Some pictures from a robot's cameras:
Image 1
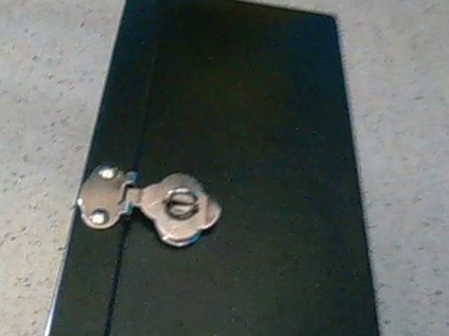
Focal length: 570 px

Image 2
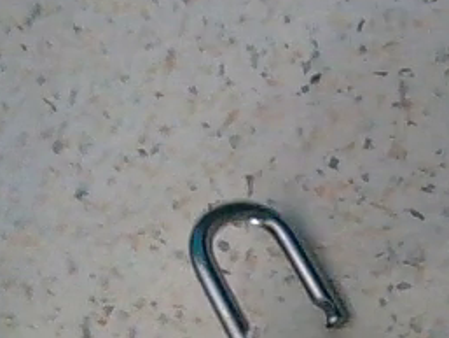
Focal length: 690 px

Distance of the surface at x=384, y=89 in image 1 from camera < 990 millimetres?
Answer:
yep
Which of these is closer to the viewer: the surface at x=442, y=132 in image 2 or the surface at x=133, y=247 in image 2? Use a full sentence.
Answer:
Of the surface at x=442, y=132 in image 2 and the surface at x=133, y=247 in image 2, the shallower in depth is the surface at x=442, y=132 in image 2.
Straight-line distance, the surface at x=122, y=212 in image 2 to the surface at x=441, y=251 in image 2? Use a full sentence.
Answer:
A string stretched from the surface at x=122, y=212 in image 2 to the surface at x=441, y=251 in image 2 would measure 86 millimetres.
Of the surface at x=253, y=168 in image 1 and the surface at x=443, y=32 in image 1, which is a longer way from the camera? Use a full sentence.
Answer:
Looking at the surface at x=253, y=168 in image 1 and the surface at x=443, y=32 in image 1, the one further back is the surface at x=443, y=32 in image 1.
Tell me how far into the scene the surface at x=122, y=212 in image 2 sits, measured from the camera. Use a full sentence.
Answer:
The camera is separated from the surface at x=122, y=212 in image 2 by 181 millimetres.
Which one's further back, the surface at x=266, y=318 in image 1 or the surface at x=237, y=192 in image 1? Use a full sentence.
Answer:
Checking the surface at x=266, y=318 in image 1 against the surface at x=237, y=192 in image 1, the farther from the camera turns out to be the surface at x=237, y=192 in image 1.
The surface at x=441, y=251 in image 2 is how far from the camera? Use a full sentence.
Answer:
Looking through the camera, the surface at x=441, y=251 in image 2 is about 128 millimetres away.
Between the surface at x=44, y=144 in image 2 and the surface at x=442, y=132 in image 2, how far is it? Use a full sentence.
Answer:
The real-world distance between the surface at x=442, y=132 in image 2 and the surface at x=44, y=144 in image 2 is approximately 118 millimetres.
